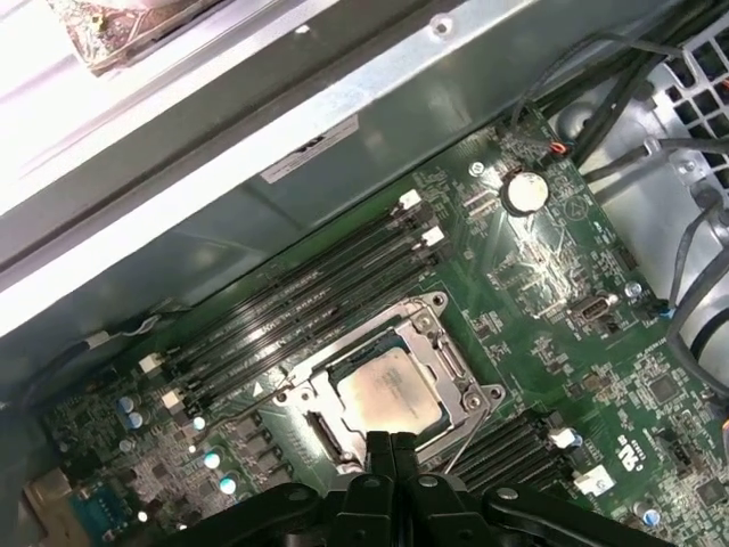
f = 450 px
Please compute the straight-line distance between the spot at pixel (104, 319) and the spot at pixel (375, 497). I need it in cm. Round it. roughly 13 cm
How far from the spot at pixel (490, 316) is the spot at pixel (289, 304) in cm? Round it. roughly 10 cm
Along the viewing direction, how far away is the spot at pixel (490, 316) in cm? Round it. roughly 23 cm
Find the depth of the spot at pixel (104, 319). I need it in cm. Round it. roughly 18 cm
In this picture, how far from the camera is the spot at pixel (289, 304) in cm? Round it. roughly 23 cm
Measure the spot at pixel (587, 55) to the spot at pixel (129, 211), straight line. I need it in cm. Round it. roughly 23 cm
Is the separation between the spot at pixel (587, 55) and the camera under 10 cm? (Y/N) N
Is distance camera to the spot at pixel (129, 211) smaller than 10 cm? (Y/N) Y
